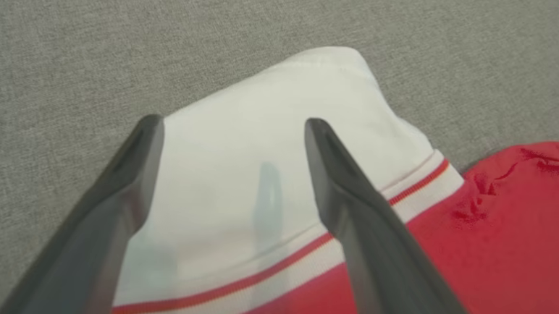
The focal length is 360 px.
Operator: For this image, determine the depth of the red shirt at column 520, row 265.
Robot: approximately 18.1 centimetres
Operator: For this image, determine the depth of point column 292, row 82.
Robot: approximately 15.4 centimetres
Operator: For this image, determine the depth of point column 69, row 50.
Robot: approximately 14.9 centimetres
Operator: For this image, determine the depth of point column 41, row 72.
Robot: approximately 14.2 centimetres
